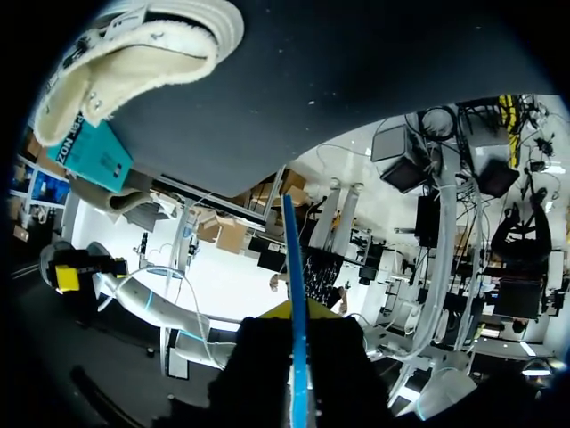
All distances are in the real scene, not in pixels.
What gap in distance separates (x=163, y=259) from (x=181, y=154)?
2941mm

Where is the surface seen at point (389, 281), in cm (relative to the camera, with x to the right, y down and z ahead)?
(206.2, 119.3, 369.3)

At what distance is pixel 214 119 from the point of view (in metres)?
0.224

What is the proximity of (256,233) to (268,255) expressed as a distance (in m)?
0.510

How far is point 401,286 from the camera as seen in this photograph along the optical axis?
3537mm

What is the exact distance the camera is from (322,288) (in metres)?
1.681

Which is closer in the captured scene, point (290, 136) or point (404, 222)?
point (290, 136)

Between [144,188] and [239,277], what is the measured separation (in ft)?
7.272

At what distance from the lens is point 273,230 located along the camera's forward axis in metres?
2.956

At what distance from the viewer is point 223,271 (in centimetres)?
302.6

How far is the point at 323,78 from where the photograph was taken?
5.07 inches

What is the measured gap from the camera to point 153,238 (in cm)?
256.2

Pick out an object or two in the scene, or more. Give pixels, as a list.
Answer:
- insole (296, 294)
- shoe (134, 63)

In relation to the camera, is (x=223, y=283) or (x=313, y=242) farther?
(x=223, y=283)

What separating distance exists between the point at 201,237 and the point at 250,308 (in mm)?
2126

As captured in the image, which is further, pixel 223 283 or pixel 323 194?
pixel 223 283

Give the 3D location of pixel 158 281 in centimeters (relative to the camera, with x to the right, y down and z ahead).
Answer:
(-241.2, 92.7, 248.7)

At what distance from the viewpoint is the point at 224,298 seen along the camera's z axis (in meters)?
3.038
